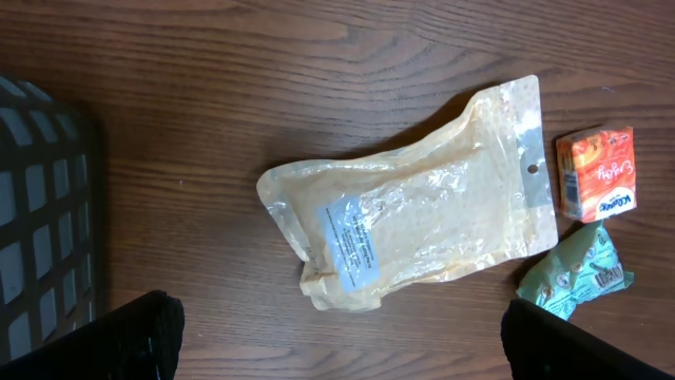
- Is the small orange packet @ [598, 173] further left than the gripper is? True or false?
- false
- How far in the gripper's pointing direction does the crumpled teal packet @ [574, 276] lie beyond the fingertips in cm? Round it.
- Approximately 16 centimeters.
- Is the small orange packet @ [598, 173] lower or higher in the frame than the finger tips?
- In the frame, the small orange packet @ [598, 173] appears higher than the finger tips.
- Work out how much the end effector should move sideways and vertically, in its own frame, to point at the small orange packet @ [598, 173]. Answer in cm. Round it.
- The in-plane displacement from the gripper axis to the small orange packet @ [598, 173] amounts to 22 centimeters right and 4 centimeters down.
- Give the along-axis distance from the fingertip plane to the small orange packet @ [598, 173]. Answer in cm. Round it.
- 19 centimeters.
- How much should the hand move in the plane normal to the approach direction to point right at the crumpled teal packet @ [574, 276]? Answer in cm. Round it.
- The gripper should go 21 centimeters right and 13 centimeters down.
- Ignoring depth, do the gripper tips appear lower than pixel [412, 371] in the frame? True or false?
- False.
